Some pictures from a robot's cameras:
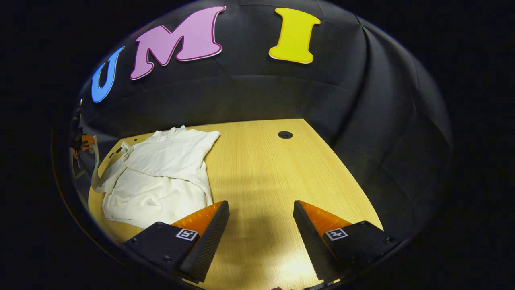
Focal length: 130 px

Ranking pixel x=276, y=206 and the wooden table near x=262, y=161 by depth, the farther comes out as the wooden table near x=262, y=161.
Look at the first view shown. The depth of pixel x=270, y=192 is 26.6 cm.
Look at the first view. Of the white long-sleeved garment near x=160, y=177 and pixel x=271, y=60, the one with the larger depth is pixel x=271, y=60.
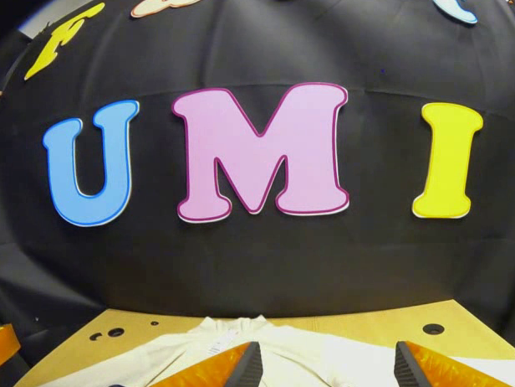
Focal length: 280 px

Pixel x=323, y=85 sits 51.6 cm from the camera.
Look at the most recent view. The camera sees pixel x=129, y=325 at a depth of 62.5 cm.
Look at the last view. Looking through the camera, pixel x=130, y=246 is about 61.7 cm away.
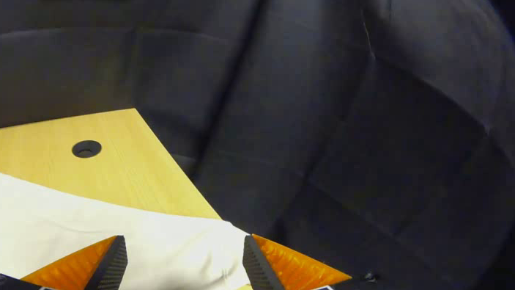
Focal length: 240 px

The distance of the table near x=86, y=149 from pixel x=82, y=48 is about 21.4 cm.
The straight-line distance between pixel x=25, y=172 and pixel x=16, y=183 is 3.0 cm.
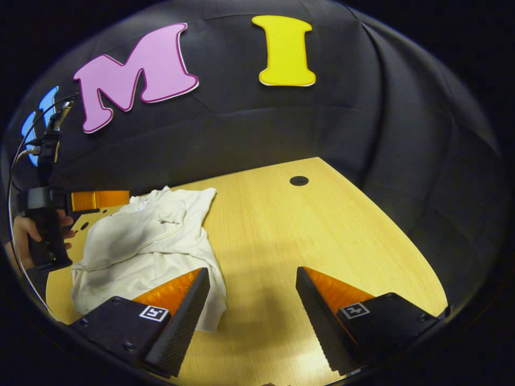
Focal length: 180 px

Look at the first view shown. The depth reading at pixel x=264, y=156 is 37.1 cm.
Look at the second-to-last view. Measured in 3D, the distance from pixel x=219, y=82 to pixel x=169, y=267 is 48.2 cm.
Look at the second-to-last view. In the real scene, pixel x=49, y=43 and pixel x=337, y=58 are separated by 60.0 cm, point to point.
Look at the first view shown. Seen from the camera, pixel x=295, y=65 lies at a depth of 36.6 cm.
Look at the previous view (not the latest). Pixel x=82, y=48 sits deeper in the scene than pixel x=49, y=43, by 5.4 cm.
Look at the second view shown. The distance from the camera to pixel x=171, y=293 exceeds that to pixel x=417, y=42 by 16.9 cm.
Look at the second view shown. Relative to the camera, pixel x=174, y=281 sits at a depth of 63.3 cm.
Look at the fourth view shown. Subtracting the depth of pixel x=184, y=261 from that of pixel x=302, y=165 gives 29.8 cm.
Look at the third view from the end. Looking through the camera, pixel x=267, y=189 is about 54.2 cm away.
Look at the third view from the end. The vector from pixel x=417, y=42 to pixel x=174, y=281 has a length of 91.0 cm.
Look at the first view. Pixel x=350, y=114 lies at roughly 49.9 cm from the camera.
